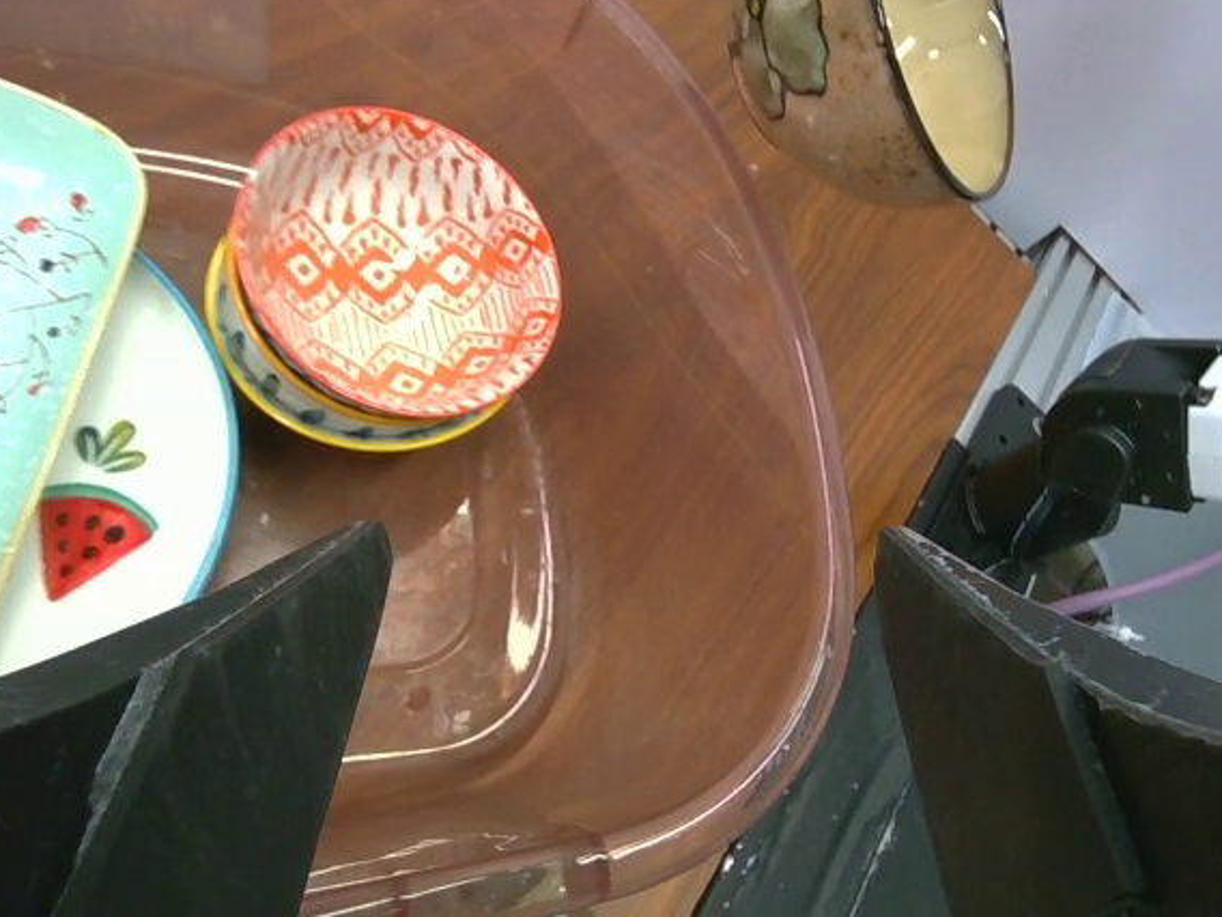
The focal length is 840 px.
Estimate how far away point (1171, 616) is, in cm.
55.0
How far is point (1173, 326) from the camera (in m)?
0.689
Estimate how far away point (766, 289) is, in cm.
28.4
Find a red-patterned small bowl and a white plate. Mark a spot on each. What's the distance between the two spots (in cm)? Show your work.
Red-patterned small bowl: pixel (394, 259), depth ≈ 34.1 cm
White plate: pixel (147, 470), depth ≈ 27.5 cm
Difference across the image ≈ 10.1 cm
Depth difference = 34.1 − 27.5 = 6.6 cm
Distance = √(difference across the image² + depth difference²) = √(10.1² + 6.6²) = 12.1 cm
